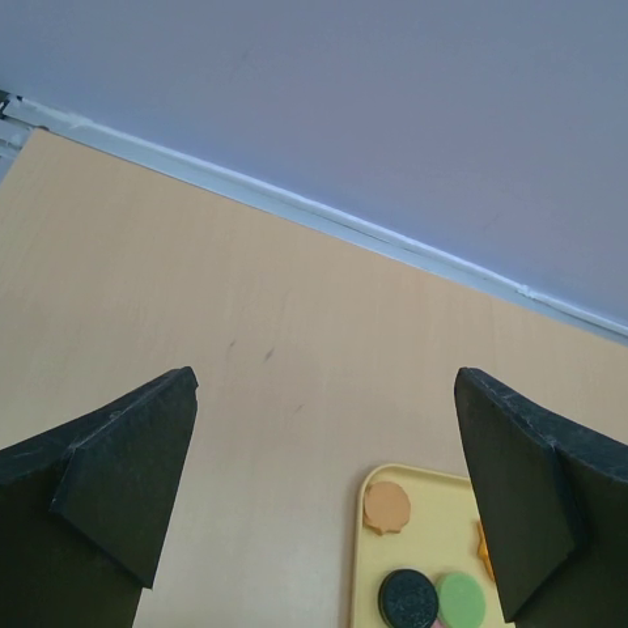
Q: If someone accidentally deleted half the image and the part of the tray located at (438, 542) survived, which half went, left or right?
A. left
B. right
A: A. left
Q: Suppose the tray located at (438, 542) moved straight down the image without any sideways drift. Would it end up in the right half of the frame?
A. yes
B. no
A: A. yes
